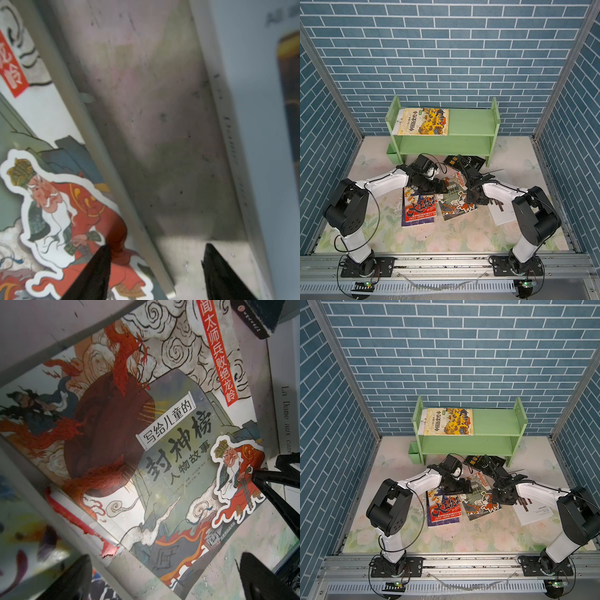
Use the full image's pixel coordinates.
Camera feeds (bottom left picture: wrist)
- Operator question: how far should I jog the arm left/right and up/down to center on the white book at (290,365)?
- 13.4 cm to the right and 9.5 cm up in the gripper's own frame.
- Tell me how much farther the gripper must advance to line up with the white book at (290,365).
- The white book at (290,365) is 13.8 cm ahead.
